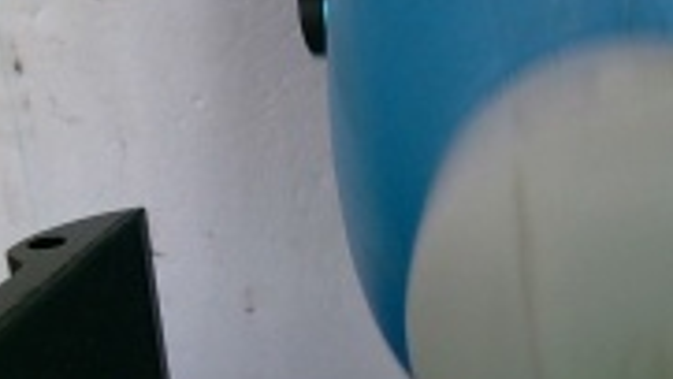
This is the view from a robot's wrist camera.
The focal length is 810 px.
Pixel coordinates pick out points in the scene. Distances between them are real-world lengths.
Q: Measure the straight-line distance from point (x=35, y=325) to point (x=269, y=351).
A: 234 millimeters
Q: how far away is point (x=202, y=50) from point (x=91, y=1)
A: 39 millimeters
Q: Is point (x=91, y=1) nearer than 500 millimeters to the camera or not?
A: Yep
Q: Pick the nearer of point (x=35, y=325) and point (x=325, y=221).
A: Point (x=35, y=325)
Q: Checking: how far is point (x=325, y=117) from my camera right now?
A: 280 millimeters
